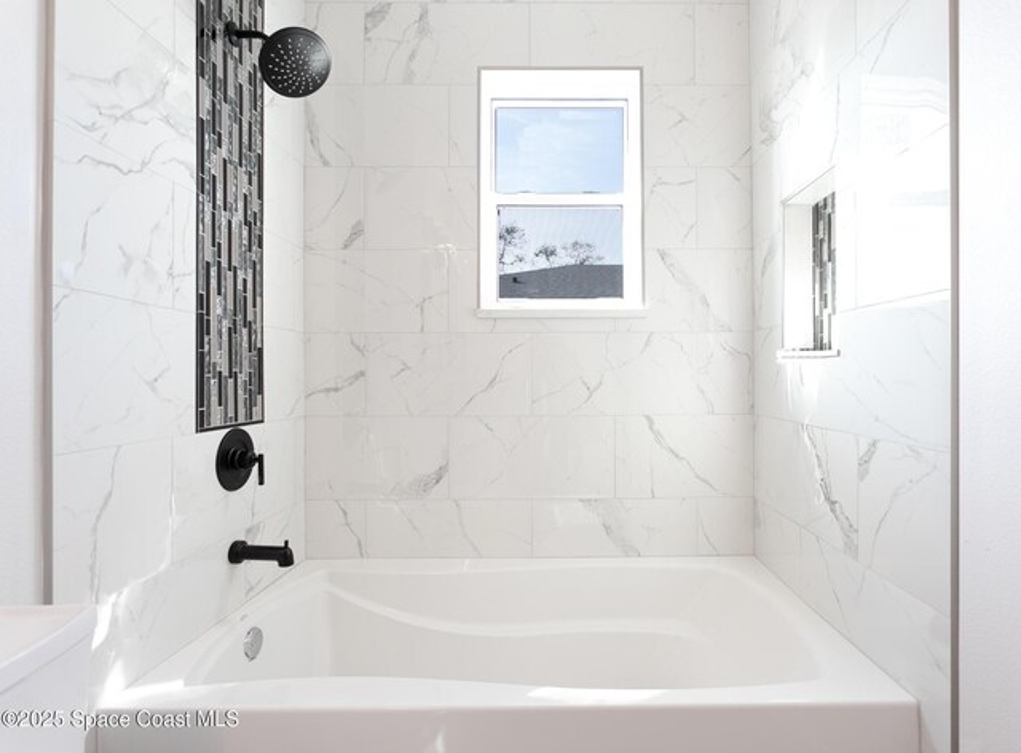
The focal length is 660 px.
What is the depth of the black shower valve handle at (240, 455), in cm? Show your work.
Edge pixels: (237, 427), (237, 490)
Real size ≈ 17.5 cm
Apparent size = 490 - 427 = 63 px
Distance = focal length * real size / apparent size = 660 * 17.5 / 63 = 183.3 cm
